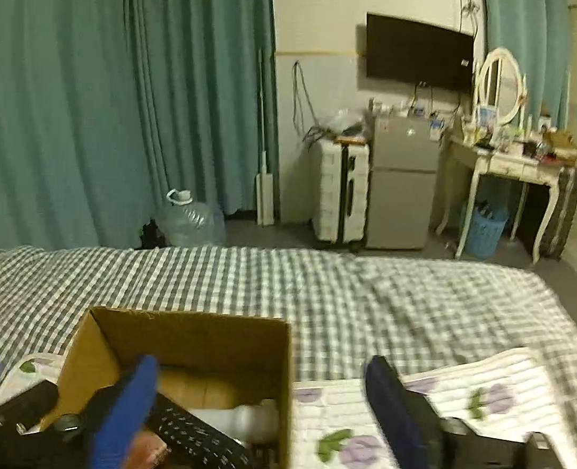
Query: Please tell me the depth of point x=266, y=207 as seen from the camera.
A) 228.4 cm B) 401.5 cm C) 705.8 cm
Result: A) 228.4 cm
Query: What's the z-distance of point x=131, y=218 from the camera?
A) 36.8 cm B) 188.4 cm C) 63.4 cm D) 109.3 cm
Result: B) 188.4 cm
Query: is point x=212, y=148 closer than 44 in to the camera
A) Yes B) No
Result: B) No
